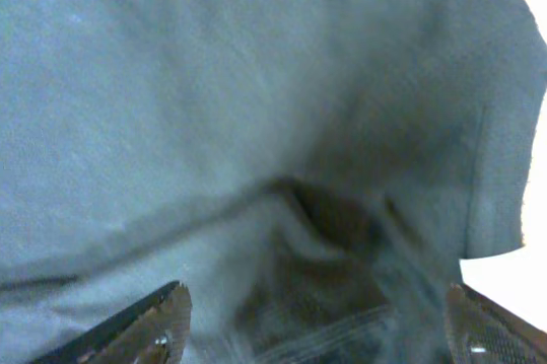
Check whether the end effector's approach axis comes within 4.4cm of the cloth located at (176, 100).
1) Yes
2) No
2) No

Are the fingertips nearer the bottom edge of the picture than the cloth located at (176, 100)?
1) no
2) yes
2) yes

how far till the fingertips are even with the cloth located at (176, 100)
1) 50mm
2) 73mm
2) 73mm

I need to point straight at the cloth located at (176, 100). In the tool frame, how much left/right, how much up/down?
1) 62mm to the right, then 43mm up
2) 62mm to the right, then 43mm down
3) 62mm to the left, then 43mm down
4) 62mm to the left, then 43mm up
4) 62mm to the left, then 43mm up

